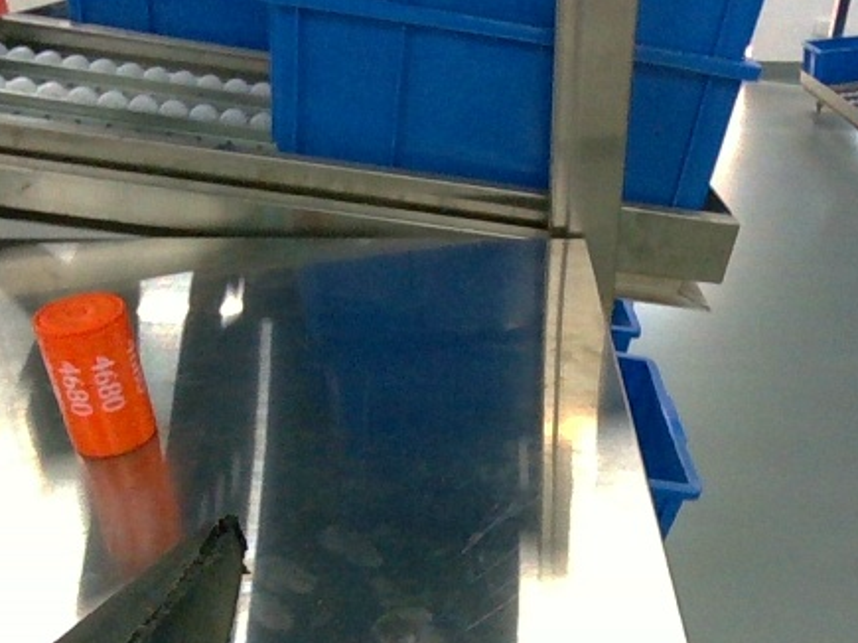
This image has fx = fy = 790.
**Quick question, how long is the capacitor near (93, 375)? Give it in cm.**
9.6 cm

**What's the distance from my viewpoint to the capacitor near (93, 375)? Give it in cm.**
42.0 cm

